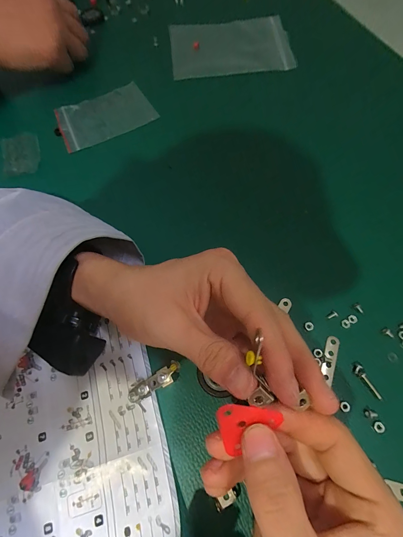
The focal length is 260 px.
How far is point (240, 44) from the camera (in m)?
0.362
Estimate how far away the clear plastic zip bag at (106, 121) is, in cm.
31.9
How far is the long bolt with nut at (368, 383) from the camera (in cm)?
20.7
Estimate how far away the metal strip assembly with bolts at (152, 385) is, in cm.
20.4
